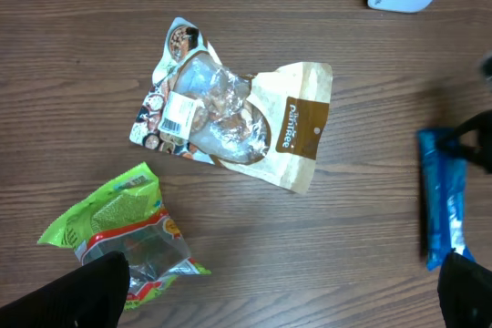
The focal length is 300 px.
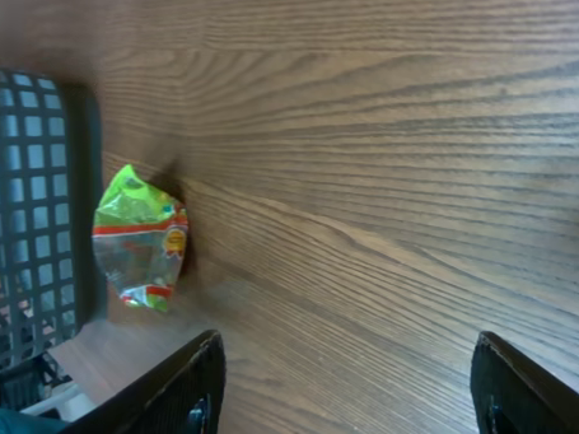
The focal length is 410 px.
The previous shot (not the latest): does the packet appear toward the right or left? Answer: right
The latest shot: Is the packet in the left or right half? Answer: left
